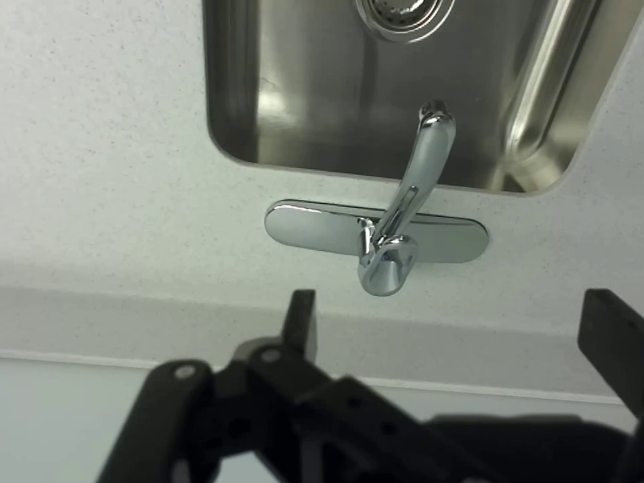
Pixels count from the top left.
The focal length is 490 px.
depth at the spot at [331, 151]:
25 in
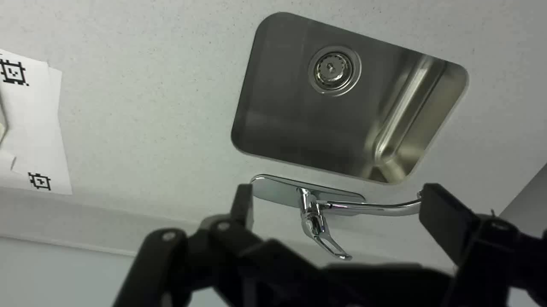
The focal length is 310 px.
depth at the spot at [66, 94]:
21 in
